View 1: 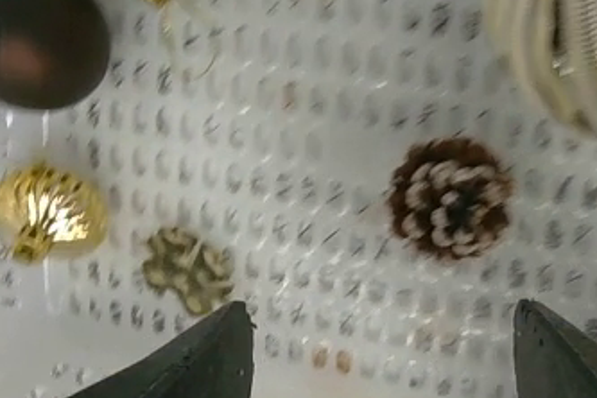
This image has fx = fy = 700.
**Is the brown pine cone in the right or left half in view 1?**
right

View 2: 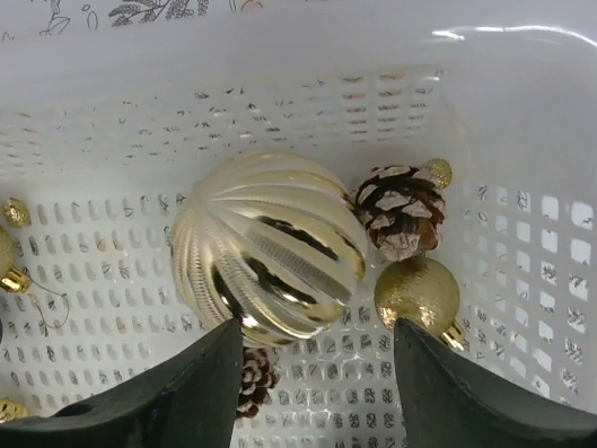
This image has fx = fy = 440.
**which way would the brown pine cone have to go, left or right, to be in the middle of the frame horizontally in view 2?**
left

